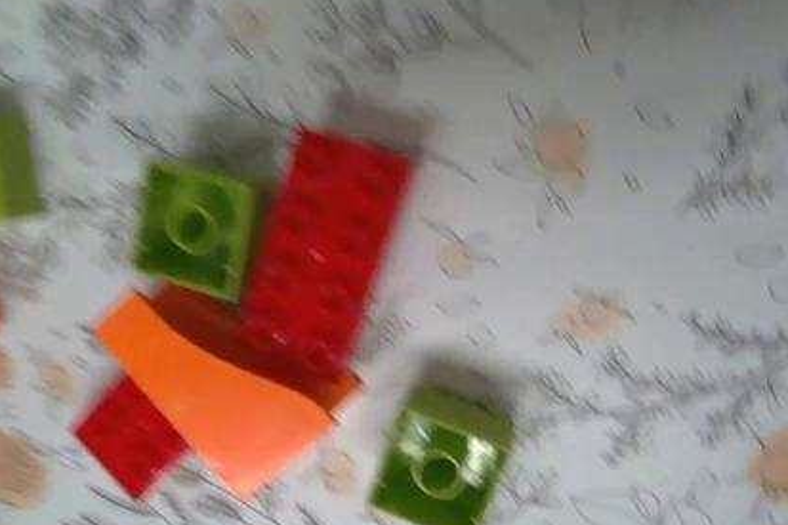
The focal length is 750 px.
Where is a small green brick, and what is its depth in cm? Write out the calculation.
Pixel: (449, 447)
Edges: (418, 523), (468, 401)
Span in pixels = sqrt((468 - 418)^2 + (523 - 401)^2) = 132 px
True span: about 3.6 cm
Depth = focal length * true span / span in pixels = 750 * 3.6 / 132 = 20.5 cm
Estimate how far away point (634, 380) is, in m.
0.206
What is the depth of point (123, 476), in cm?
23.0
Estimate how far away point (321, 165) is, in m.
0.194
